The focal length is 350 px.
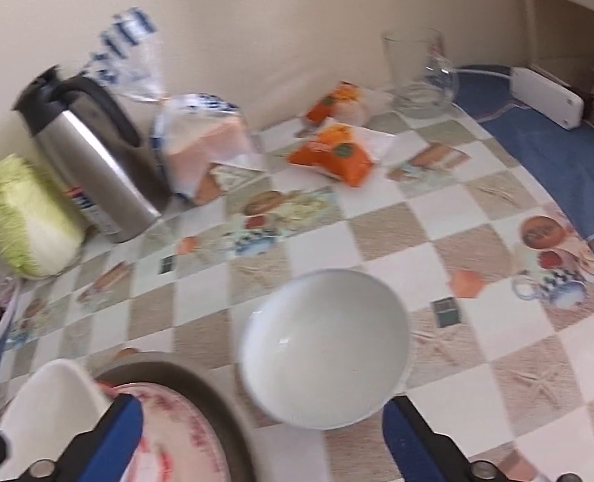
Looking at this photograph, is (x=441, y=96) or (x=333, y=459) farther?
(x=441, y=96)

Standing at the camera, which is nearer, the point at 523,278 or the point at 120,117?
the point at 523,278

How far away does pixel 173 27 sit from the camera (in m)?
0.41

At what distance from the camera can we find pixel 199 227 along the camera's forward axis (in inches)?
16.56

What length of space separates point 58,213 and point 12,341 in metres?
0.24

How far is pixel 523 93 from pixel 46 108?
63.8cm

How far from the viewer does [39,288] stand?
484mm

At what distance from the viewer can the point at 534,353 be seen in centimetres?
20.6

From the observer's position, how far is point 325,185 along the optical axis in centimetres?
39.8

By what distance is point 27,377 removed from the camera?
351 millimetres

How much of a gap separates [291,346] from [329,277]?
0.188ft

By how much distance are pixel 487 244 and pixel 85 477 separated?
32.0cm

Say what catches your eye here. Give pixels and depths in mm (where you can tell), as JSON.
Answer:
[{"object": "smaller white bowl", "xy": [327, 345], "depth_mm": 248}, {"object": "glass mug", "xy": [417, 68]}, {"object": "white power strip", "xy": [547, 96]}]

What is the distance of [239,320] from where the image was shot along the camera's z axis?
309 millimetres

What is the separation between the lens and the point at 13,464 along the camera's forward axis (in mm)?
136

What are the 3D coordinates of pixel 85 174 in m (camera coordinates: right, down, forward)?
(-0.272, -0.100, 0.391)

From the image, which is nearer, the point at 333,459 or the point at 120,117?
the point at 333,459

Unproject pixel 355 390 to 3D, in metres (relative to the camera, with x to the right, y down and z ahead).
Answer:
(0.044, 0.105, 0.230)
